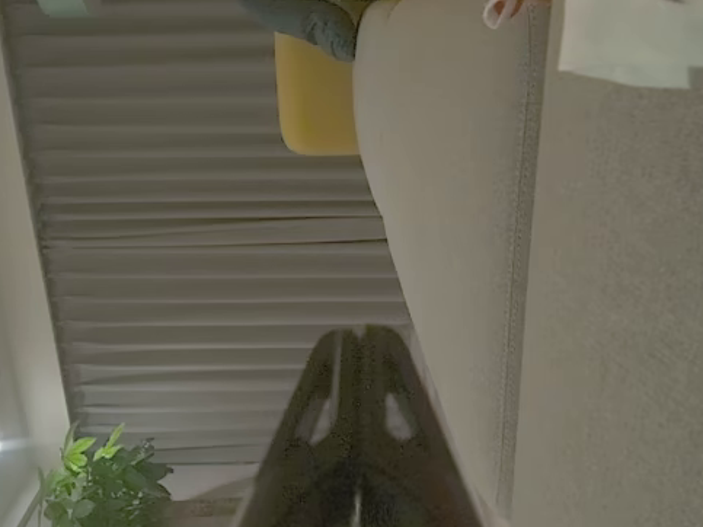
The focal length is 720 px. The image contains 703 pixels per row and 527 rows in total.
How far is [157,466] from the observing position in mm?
3622

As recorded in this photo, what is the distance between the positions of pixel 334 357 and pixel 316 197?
3913 mm

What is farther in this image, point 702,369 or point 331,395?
point 702,369

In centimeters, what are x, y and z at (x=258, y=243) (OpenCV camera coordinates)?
(-52.3, -10.7, 405.6)

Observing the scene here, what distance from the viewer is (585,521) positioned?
1.037ft

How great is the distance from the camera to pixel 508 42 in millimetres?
616

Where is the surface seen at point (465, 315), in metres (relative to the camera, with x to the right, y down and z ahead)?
(0.115, 0.053, 0.728)

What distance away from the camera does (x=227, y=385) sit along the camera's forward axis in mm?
4352

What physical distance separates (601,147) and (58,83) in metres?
3.92

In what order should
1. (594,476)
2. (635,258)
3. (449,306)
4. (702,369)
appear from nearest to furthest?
(702,369), (635,258), (594,476), (449,306)

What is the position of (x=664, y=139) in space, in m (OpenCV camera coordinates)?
(0.104, -0.041, 0.241)

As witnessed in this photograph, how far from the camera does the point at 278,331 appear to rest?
4239 mm

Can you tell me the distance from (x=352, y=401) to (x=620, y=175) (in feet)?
0.71

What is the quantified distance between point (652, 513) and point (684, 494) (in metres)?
0.02

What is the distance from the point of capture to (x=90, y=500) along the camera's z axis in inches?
138.83

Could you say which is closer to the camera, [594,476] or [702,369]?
[702,369]

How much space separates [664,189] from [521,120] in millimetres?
381

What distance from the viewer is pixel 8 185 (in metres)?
3.86

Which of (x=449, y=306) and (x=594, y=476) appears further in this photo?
(x=449, y=306)

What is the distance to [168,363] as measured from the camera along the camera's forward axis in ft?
14.09

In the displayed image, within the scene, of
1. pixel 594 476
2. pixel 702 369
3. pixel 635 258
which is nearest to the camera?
pixel 702 369

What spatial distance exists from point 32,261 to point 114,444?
111.8 centimetres

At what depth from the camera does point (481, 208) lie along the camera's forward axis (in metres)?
0.68
